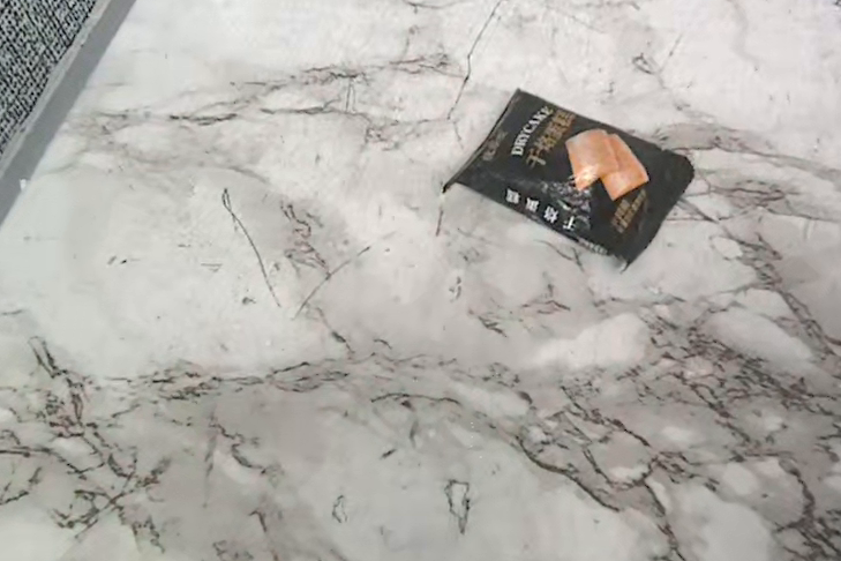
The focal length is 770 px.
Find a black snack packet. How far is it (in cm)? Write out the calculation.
Position in the image: (561, 166)
Endpoints: (483, 140), (667, 214)
Size in pixels = √((667 − 483)² + (214 − 140)²) = 198 px
Real size ≈ 7.1 cm
Depth = focal length × real size ÷ size in pixels = 770 × 7.1 ÷ 198 = 27.6 cm
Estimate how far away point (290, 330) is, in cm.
27.6
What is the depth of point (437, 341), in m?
0.269
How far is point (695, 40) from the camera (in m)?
0.333
